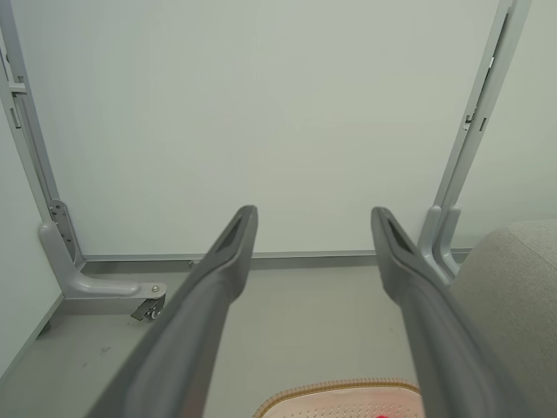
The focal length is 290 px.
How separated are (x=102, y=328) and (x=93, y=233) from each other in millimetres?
224

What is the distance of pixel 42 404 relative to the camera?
52.9 centimetres

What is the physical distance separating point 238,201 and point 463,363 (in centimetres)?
67.7

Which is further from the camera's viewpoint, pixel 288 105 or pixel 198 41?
pixel 288 105

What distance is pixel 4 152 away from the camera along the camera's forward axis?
0.471 metres

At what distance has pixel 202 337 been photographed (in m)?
0.068

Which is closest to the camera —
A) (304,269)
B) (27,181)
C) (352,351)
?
(27,181)

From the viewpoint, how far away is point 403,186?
740 millimetres

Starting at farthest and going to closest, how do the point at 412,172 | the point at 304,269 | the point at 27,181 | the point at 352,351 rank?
the point at 304,269 > the point at 412,172 > the point at 352,351 > the point at 27,181

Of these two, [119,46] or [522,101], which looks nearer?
[119,46]

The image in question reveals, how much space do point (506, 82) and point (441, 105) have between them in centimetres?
17.5

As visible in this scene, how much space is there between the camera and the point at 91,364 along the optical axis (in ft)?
1.963

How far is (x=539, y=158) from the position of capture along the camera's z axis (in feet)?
2.412

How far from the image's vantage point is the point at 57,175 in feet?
2.119

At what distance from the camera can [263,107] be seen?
2.009ft

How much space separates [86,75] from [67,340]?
0.547 m

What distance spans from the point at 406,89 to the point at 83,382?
0.898 metres

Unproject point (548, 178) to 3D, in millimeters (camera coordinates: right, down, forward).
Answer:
(823, -92, 771)

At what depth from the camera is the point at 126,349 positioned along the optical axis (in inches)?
24.68

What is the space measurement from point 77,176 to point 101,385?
16.84 inches

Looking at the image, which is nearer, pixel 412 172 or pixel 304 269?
pixel 412 172

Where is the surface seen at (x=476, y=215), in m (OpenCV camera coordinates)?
(0.608, 0.019, 0.814)

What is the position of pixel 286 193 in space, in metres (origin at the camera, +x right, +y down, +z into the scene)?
(0.022, -0.039, 0.720)
